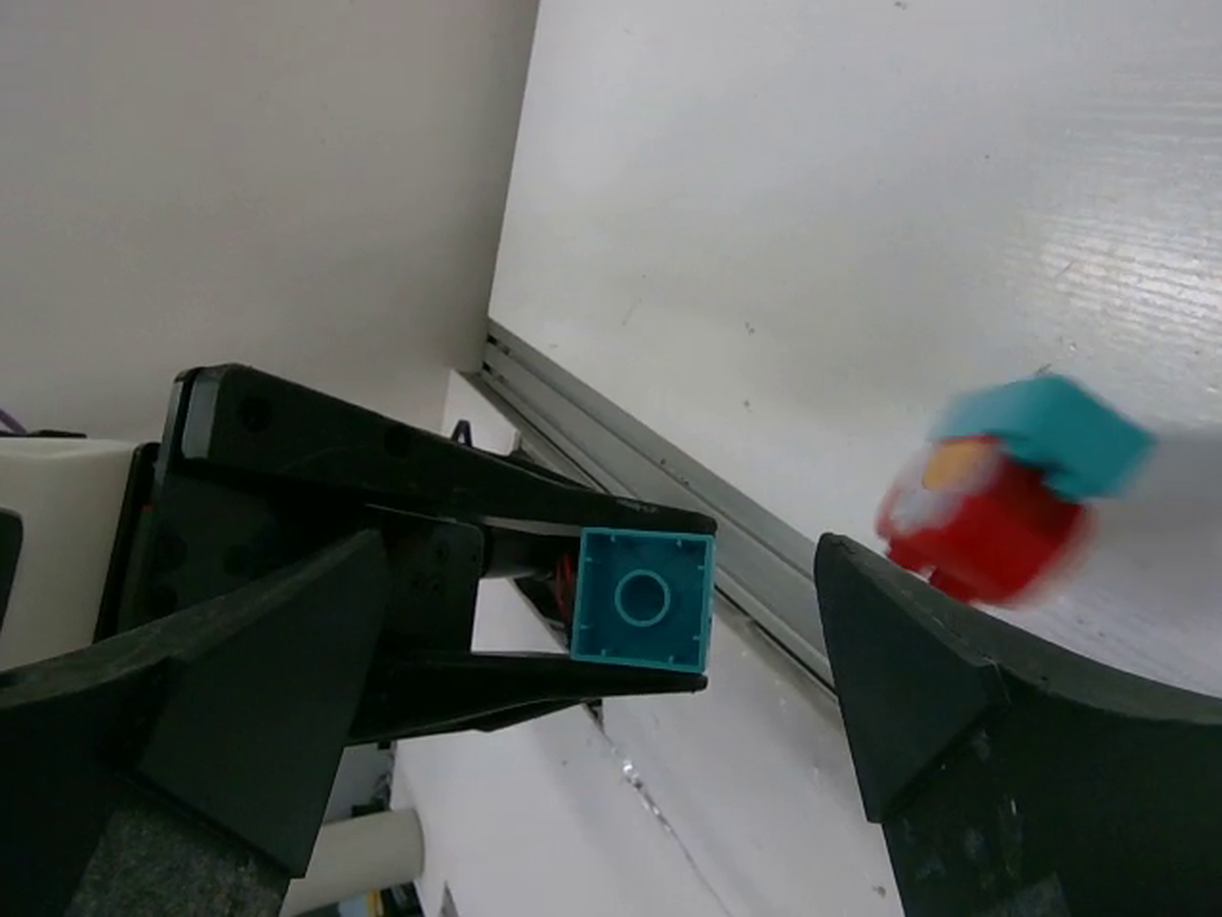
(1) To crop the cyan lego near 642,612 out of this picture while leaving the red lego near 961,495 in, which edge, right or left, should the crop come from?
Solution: left
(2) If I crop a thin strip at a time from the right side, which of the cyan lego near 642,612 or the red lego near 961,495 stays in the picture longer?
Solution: the cyan lego
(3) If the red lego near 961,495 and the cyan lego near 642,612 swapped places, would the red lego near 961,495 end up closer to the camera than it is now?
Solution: yes
